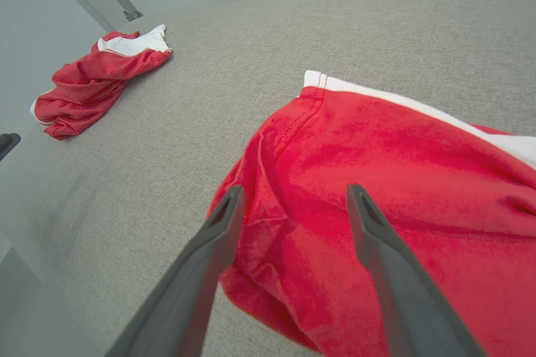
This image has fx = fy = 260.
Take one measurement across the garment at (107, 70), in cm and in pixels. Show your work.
True span ≈ 22.3 cm
Endpoints: (42, 124), (162, 25)
Span in pixels = sqrt((162 - 42)^2 + (124 - 25)^2) = 156 px
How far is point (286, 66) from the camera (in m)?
0.255
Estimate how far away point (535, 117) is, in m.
0.160
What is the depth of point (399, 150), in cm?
17.3
